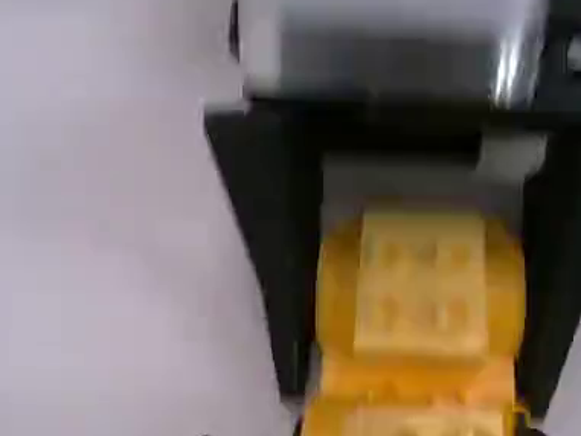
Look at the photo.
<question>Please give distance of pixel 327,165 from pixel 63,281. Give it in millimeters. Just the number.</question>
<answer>97</answer>
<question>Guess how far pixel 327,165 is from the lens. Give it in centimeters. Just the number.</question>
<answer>21.5</answer>
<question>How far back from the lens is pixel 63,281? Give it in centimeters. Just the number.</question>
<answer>20.8</answer>
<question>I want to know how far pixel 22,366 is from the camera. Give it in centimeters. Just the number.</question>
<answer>19.4</answer>
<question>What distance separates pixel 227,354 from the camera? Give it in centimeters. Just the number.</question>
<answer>18.6</answer>
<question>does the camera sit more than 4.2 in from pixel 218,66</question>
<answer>Yep.</answer>
